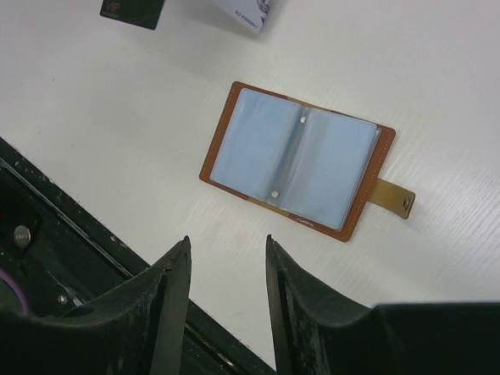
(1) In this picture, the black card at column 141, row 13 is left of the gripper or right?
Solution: Left.
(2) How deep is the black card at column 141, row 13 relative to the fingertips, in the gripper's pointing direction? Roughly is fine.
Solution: 32 centimeters.
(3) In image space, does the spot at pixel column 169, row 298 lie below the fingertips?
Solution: Yes.
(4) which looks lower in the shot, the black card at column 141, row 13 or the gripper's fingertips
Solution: The gripper's fingertips.
